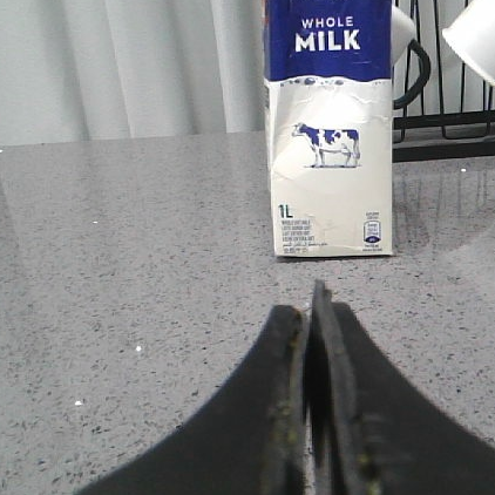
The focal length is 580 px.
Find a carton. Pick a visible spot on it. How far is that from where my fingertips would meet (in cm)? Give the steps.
Where the fingertips would meet: at (304, 378), depth ≈ 11.6 cm
Carton: at (325, 2), depth ≈ 30.9 cm
Ahead = object depth - fingertip depth = 30.9 - 11.6 = 19.3 cm
Right of the fingertips ≈ 1.0 cm
Down from the fingertips ≈ -14.5 cm
Straight-line distance = √(ahead² + right² + down²) = √(19.3² + 1.0² + (-14.5)²) = 24.2 cm
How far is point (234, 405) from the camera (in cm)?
7.6
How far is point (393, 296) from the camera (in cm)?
31.9
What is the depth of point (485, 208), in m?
0.433
